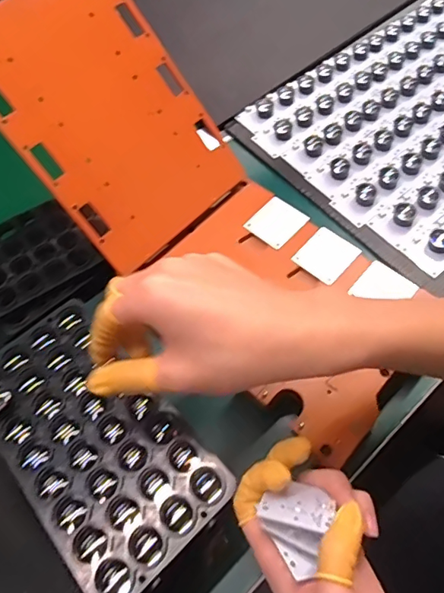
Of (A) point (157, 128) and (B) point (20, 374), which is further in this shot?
(A) point (157, 128)

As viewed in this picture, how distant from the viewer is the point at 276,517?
29.5 centimetres

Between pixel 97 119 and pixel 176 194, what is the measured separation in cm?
9.4

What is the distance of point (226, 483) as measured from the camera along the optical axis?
335mm

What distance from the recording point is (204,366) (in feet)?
0.92

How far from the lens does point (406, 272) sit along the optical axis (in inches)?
18.34

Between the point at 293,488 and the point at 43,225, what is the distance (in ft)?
1.10

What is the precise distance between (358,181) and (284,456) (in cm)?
31.4

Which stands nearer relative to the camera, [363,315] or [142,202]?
[363,315]

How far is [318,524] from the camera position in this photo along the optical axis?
0.29 metres

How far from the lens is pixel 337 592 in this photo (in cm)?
25.8

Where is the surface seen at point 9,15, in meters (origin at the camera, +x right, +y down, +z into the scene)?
(-0.167, -0.223, 0.384)

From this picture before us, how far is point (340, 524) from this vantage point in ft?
0.90

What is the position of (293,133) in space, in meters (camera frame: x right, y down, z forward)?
(0.084, -0.194, 0.567)

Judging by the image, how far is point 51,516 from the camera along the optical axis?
33.7 cm

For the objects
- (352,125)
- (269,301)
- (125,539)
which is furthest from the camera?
(352,125)

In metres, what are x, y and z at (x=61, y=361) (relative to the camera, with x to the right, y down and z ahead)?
(-0.119, 0.045, 0.392)

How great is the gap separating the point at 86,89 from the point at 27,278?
176 millimetres

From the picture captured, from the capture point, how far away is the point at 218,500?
331mm

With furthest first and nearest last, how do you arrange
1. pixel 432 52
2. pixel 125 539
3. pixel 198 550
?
pixel 432 52
pixel 198 550
pixel 125 539

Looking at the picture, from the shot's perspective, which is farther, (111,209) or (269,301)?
(111,209)

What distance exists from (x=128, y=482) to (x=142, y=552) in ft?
0.13

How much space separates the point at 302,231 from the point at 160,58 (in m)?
0.21
